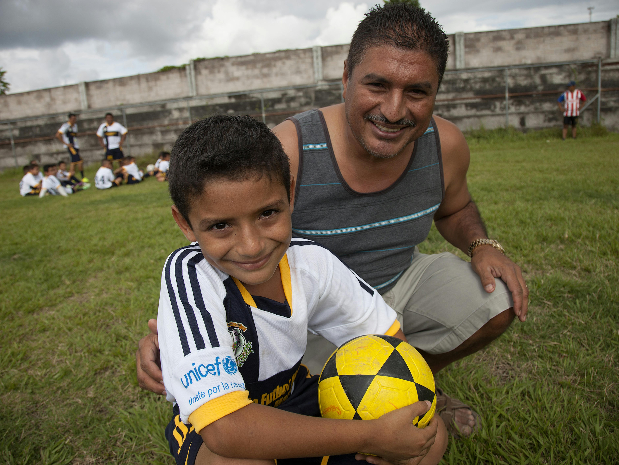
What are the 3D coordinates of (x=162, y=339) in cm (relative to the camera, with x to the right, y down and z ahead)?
(-45, 33, 131)

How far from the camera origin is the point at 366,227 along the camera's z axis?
6.96 feet

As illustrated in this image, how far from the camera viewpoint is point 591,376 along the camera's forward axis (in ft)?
6.96

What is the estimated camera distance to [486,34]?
54.3 feet

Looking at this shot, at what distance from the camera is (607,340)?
239 centimetres

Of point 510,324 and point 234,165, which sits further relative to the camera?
point 510,324

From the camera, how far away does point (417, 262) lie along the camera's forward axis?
93.4 inches

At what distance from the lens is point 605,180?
607 cm

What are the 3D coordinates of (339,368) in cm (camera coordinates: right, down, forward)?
(11, 49, 157)

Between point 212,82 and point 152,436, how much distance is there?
1834 cm

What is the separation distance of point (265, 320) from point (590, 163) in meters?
8.23

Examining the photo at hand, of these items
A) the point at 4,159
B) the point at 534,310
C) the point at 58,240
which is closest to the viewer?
the point at 534,310

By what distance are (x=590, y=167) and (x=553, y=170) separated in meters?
0.61

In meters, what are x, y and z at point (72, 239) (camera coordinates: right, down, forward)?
(-3.04, 0.09, 5.46)

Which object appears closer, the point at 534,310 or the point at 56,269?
the point at 534,310

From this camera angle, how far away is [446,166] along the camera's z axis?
232 cm

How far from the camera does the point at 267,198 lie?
1.39 m

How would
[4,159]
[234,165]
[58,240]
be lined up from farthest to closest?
[4,159]
[58,240]
[234,165]

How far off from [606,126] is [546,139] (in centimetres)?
271

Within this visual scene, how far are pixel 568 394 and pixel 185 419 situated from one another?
1.78m

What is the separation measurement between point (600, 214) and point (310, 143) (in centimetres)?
381

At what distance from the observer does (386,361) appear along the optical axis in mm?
1538
